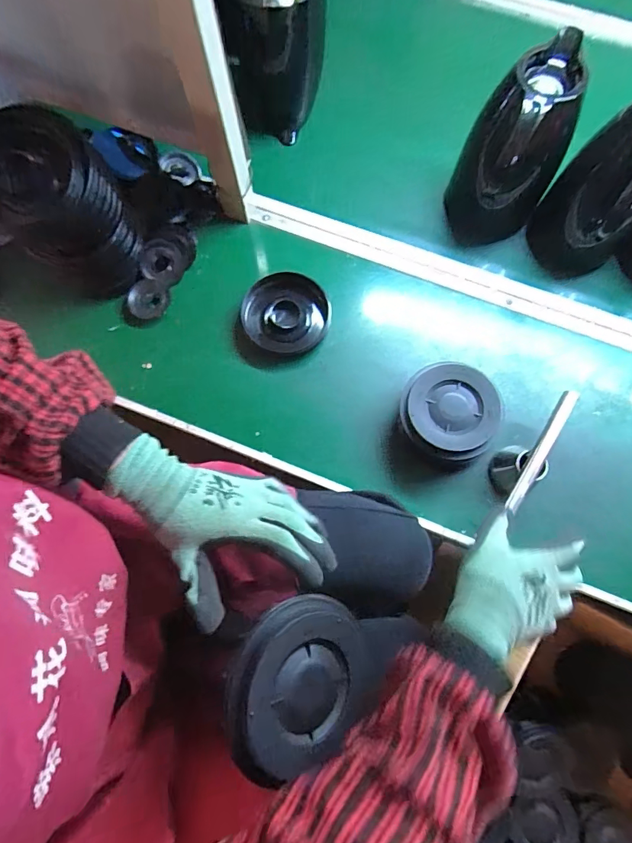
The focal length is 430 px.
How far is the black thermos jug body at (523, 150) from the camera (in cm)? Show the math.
Endpoints: (575, 27), (465, 247)
True span ≈ 31.3 cm
Span in the image = √((575 - 465)² + (247 - 27)²) = 246 px
Depth = focal length × true span / span in the image = 430 × 31.3 / 246 = 54.7 cm
